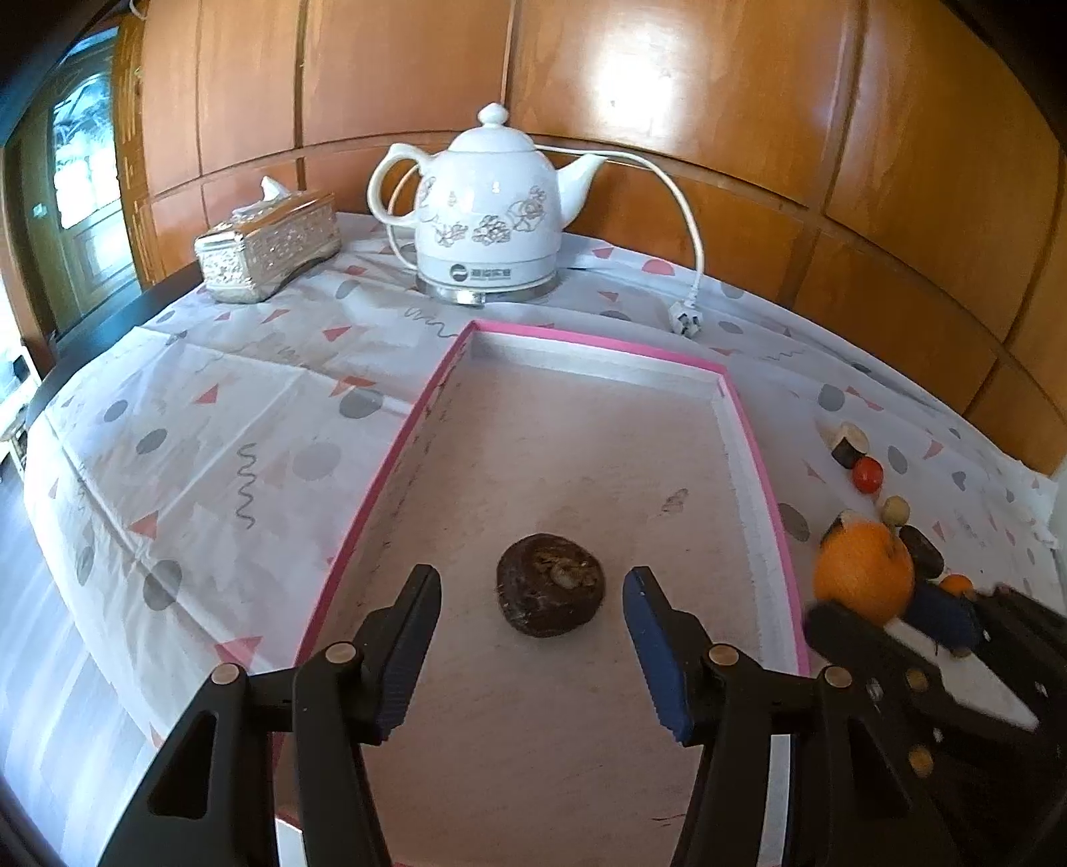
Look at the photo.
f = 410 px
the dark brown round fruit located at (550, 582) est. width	4.2 centimeters
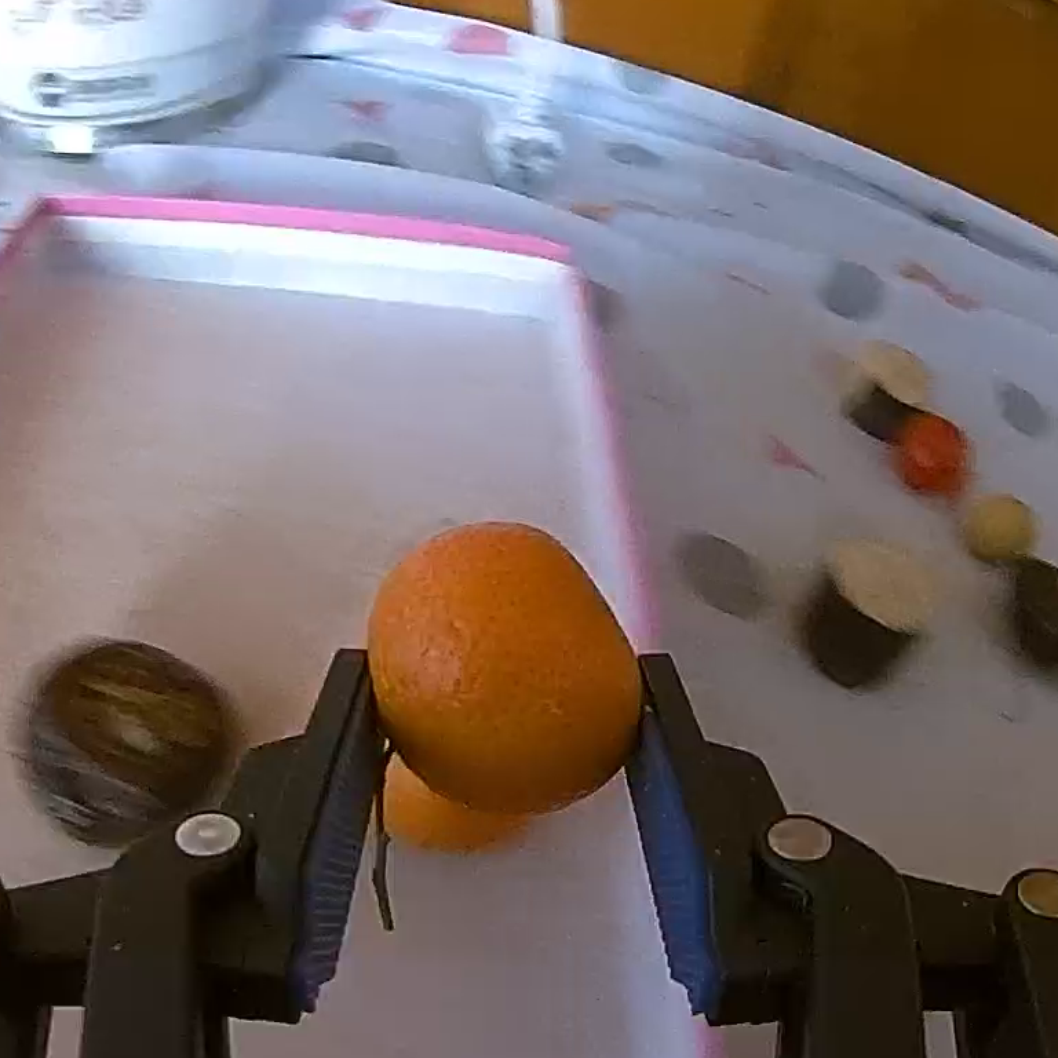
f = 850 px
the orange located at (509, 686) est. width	3.3 centimeters
